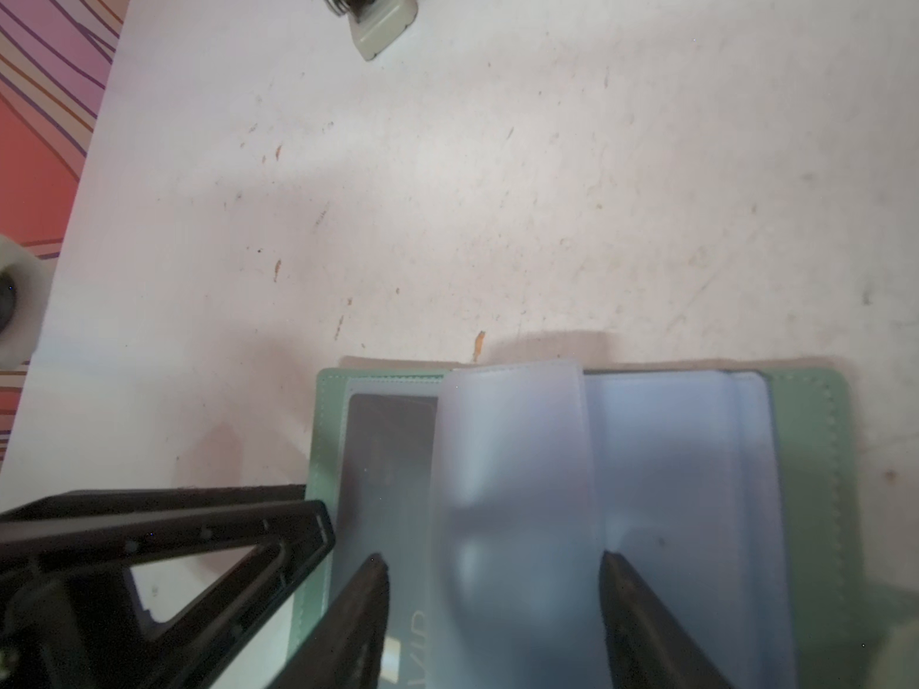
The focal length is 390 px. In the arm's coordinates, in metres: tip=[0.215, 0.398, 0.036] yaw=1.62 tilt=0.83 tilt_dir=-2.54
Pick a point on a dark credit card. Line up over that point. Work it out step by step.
Dark credit card: pixel (387, 450)
Where the gripper would land: (489, 572)
Offset right in the picture ≈ -0.047 m
Offset up in the picture ≈ 0.027 m
Picture right, in the arm's axes = (cos(yaw), sin(yaw)) = (cos(1.62), sin(1.62)) = (-0.049, 0.999)
Picture up, in the arm's axes = (-sin(yaw), cos(yaw)) = (-0.999, -0.049)
Move = offset right × picture right + offset up × picture up = -0.047 × (-0.049, 0.999) + 0.027 × (-0.999, -0.049) = (-0.025, -0.048) m
Target = tip + move = (0.215, 0.398) + (-0.025, -0.048) = (0.190, 0.350) m
Distance to move = √((-0.025)² + (-0.048)²) = 0.054 m
Already lined up (within 0.02 m)? 0.054 ≥ 0.02, so no
